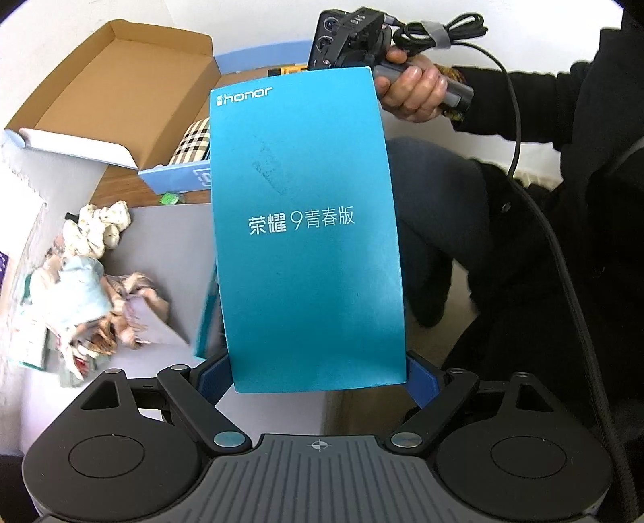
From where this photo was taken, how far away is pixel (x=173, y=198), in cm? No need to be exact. 36 centimetres.
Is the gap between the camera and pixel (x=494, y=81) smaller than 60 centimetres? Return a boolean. True
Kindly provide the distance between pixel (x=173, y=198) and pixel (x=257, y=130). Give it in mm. 308 millimetres.
